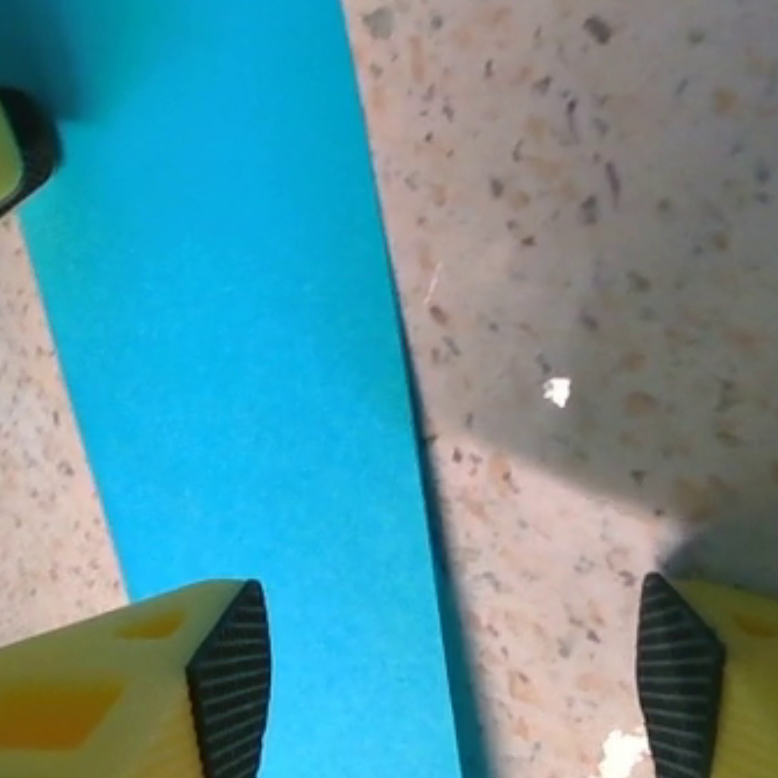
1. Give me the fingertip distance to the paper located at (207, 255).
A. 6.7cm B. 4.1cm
A.
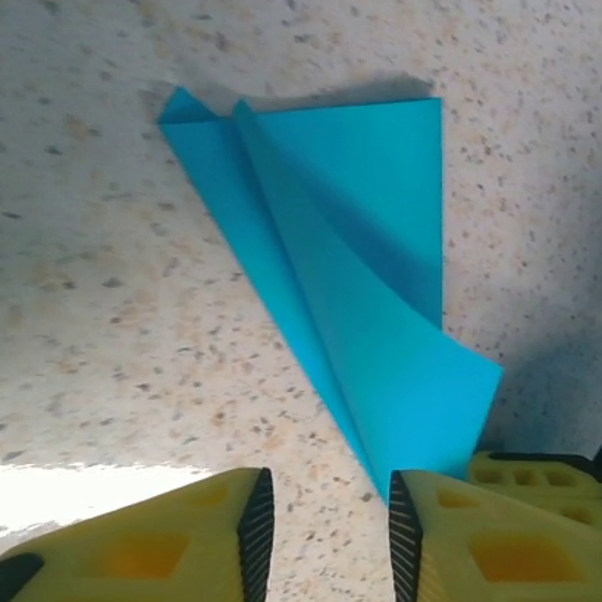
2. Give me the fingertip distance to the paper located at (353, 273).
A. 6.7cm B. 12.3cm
A.
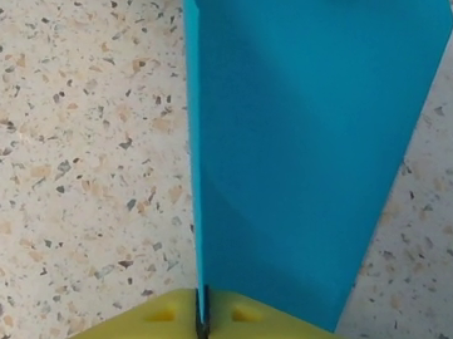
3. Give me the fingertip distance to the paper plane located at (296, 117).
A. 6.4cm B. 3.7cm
A.
